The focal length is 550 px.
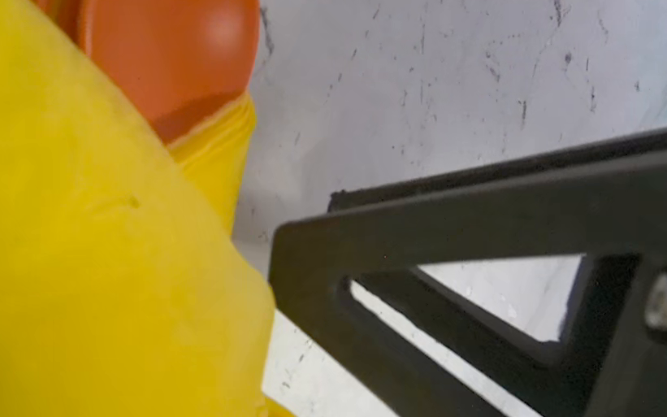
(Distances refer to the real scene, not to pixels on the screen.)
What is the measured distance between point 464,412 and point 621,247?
0.03 metres

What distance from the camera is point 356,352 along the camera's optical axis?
0.10 m

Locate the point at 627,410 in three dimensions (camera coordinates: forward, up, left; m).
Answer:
(0.074, -0.026, -0.039)

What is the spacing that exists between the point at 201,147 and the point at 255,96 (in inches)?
1.23

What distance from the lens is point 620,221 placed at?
7.5 centimetres

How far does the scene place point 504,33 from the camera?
0.819 feet

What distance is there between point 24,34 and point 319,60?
90 mm

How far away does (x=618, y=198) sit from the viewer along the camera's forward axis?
0.245 ft

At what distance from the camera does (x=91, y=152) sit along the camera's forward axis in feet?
0.26

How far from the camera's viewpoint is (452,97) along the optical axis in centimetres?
21.3

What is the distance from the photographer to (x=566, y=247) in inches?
3.09

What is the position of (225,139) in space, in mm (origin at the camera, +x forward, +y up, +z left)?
(116, 13, 23)

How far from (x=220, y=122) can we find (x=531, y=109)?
193 mm

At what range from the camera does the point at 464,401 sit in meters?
0.09

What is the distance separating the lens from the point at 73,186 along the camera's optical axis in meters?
0.08

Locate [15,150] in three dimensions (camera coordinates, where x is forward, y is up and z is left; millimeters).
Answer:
(74, 7, 44)

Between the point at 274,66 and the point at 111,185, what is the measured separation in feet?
0.24
